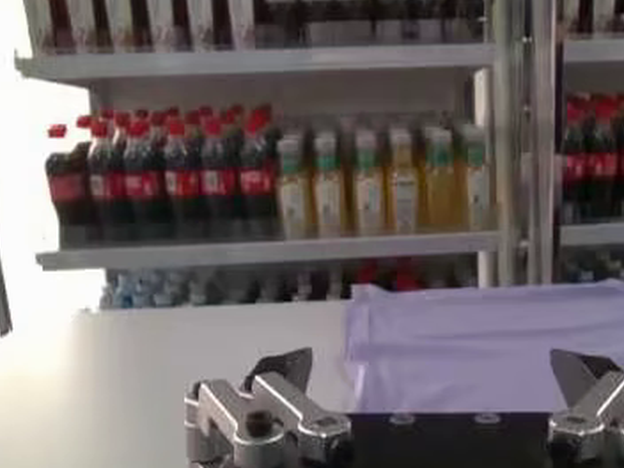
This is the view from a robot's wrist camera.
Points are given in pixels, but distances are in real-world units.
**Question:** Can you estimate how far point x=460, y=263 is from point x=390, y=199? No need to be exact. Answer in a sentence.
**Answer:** The segment joining point x=390, y=199 and point x=460, y=263 has a length of 13 inches.

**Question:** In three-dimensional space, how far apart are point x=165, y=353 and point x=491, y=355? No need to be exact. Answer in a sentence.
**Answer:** Measured point to point, point x=165, y=353 and point x=491, y=355 are 11 inches apart.

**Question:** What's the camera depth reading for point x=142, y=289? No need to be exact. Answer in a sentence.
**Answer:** Seen from the camera, point x=142, y=289 lies at a depth of 54 inches.

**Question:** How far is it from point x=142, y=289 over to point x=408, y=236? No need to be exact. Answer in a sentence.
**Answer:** Going straight from point x=142, y=289 to point x=408, y=236 covers 24 inches.

